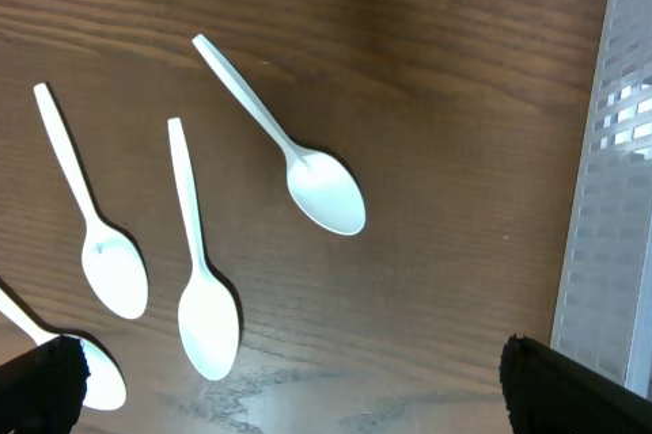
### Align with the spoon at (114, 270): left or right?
left

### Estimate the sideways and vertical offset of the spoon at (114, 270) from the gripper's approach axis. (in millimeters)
112 left and 91 down

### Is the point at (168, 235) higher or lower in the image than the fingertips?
higher

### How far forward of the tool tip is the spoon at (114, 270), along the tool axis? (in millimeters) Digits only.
167

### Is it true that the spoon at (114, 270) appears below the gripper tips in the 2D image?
no

